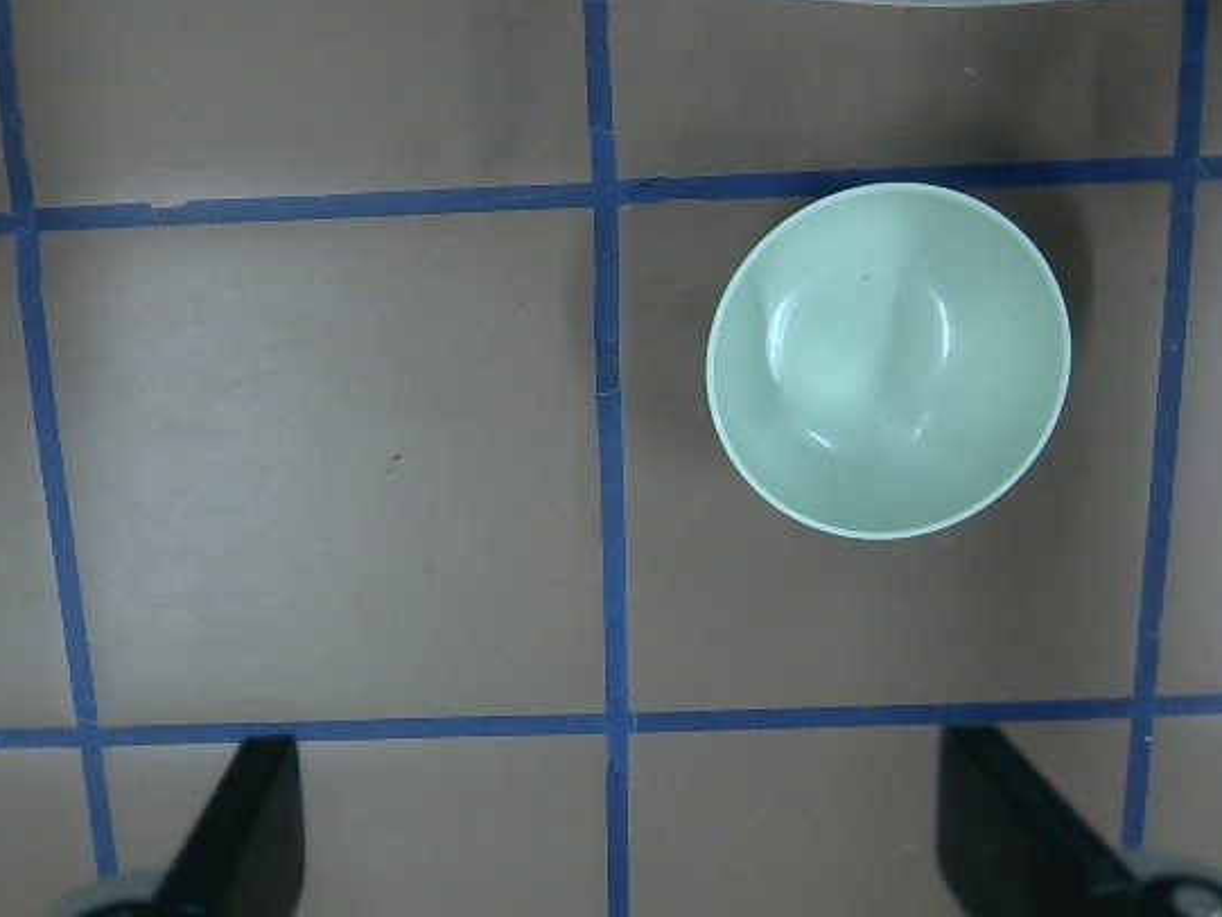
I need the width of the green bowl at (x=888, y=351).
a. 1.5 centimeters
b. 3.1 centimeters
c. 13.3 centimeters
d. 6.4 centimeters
c
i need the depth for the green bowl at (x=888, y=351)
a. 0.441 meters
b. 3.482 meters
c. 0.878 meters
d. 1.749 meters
a
